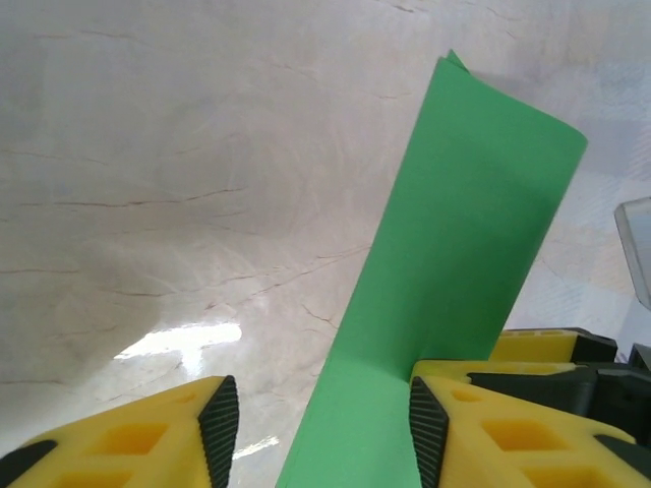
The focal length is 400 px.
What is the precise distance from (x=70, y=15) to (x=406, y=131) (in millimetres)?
105

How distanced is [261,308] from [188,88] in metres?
0.066

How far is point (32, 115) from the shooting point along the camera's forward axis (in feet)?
0.245

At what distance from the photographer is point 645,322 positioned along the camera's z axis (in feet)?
1.918

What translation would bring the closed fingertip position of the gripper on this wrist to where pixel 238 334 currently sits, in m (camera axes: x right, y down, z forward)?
(-0.026, -0.008, 0.029)

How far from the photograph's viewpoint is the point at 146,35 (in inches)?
3.27

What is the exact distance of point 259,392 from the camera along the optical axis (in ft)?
0.441

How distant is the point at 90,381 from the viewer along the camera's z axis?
9.6 centimetres

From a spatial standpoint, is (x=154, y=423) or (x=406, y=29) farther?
(x=406, y=29)

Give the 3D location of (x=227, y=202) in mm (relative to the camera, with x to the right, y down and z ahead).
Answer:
(-25, -11, 106)

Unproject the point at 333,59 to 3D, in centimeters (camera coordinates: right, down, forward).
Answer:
(0.4, -5.4, 11.5)

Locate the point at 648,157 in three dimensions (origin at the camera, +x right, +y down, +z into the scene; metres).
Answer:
(0.322, -0.087, 0.387)

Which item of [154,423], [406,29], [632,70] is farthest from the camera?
[632,70]

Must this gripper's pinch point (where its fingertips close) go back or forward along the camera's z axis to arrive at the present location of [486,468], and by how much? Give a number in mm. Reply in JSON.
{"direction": "back", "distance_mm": 37}

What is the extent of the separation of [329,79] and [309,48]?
0.035 ft

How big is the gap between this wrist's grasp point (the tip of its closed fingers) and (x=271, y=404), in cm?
5.4

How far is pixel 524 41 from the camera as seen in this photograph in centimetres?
18.0

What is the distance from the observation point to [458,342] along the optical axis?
0.583 feet

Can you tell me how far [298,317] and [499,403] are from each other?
0.245ft

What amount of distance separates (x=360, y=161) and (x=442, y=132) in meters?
0.038

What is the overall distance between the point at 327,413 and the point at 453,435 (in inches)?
4.05

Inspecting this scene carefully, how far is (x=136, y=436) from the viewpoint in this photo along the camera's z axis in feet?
0.235

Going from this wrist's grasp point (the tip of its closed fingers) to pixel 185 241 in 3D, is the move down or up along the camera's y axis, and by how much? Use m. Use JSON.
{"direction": "up", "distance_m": 0.036}

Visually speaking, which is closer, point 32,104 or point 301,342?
point 32,104

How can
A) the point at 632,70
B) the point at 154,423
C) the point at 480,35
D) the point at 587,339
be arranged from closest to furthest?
1. the point at 154,423
2. the point at 480,35
3. the point at 587,339
4. the point at 632,70

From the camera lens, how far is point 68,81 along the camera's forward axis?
77mm
